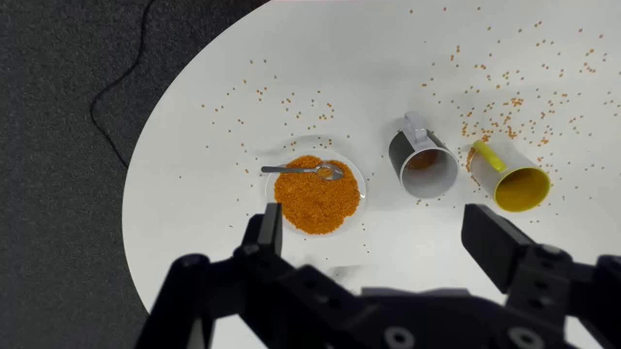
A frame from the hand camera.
The black mug at <401, 154> lies at roughly 514 mm from the camera.
The plate at <350, 221> lies at roughly 642 mm from the camera.
Of the two, the point at <534, 141> and the point at <77, 331>, the farther is the point at <77, 331>.
Between the spoon at <295, 169> and the plate at <350, 221>, the distance is 153 mm.
The point at <361, 70> lies at roughly 526 mm from the camera.
